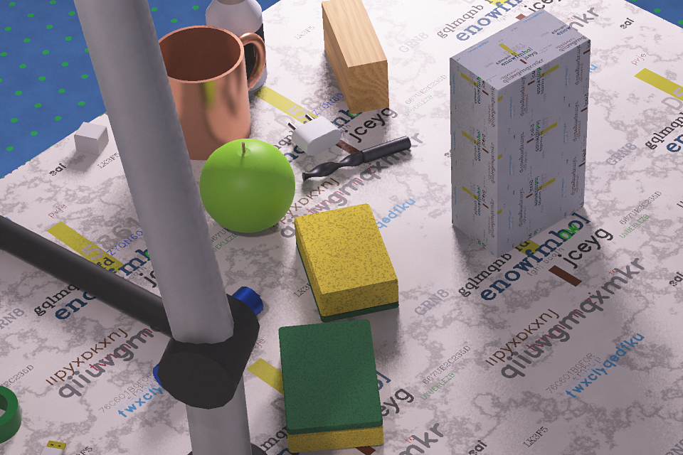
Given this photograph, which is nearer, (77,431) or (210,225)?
(77,431)

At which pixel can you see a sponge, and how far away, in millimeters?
[330,386], 1634 millimeters

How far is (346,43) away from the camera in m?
1.914

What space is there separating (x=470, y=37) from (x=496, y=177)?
324 millimetres

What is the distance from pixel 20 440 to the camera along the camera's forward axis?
164.4cm

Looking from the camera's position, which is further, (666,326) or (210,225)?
(210,225)

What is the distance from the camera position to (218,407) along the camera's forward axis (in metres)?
1.485

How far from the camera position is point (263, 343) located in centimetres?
171.1

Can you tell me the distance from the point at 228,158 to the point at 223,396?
361 mm

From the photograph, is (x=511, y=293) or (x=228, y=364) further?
(x=511, y=293)

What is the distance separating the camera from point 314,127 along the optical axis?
1.884m

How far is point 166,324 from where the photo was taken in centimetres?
170.6

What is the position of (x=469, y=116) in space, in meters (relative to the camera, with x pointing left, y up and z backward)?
(-0.105, 0.091, -1.701)

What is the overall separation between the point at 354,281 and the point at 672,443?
0.292 m

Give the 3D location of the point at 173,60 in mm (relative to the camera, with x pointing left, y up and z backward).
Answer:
(153, 152, -1899)

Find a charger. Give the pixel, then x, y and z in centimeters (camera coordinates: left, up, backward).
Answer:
[315,135], at (2.3, 8.3, -187.6)

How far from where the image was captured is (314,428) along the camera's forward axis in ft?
5.257

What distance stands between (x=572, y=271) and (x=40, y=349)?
44.8 cm

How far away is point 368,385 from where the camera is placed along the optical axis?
1.632 m
